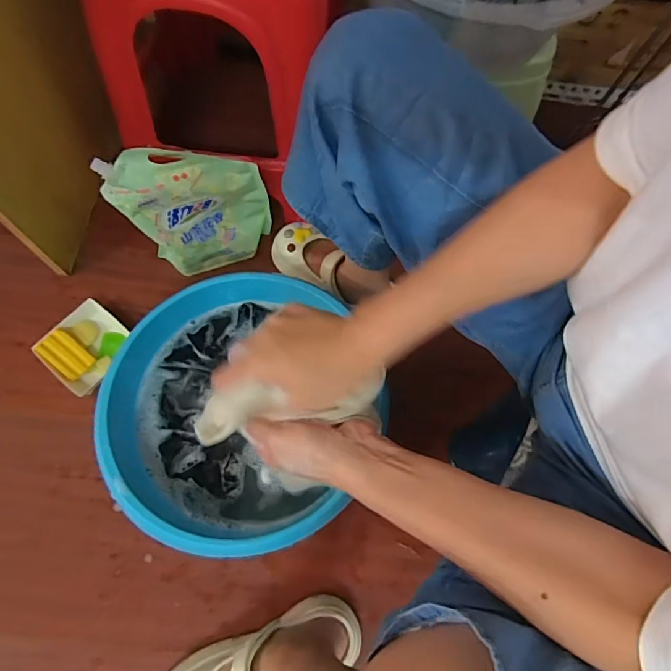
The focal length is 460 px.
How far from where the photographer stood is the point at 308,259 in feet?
2.54

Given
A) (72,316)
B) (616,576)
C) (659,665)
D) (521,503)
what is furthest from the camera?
(72,316)

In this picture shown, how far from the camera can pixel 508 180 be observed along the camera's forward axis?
0.40 meters

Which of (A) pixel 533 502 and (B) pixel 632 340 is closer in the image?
(B) pixel 632 340

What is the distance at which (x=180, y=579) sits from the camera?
2.207 ft

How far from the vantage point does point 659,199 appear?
256mm

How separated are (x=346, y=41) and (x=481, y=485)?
14.58 inches

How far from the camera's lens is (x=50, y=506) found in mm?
684

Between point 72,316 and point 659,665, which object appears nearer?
point 659,665

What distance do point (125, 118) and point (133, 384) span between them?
0.42 metres

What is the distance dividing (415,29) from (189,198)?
0.40 metres

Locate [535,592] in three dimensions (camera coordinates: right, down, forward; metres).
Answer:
(0.124, 0.158, 0.294)

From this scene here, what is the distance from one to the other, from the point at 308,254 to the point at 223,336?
0.20 metres

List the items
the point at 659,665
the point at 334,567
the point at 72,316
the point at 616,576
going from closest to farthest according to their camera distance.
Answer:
the point at 659,665 → the point at 616,576 → the point at 334,567 → the point at 72,316

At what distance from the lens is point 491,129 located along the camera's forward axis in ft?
1.29

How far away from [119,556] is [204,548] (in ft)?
0.70

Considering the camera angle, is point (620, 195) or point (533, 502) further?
point (533, 502)

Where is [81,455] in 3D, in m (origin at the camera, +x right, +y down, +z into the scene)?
(-0.396, 0.186, 0.722)

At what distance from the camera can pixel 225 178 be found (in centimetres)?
66.0

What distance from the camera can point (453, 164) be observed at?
0.39 meters

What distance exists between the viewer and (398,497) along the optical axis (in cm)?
34.5

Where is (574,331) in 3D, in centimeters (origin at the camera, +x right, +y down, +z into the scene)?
(16.7, -0.3, 32.7)

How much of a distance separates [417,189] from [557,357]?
0.19 metres
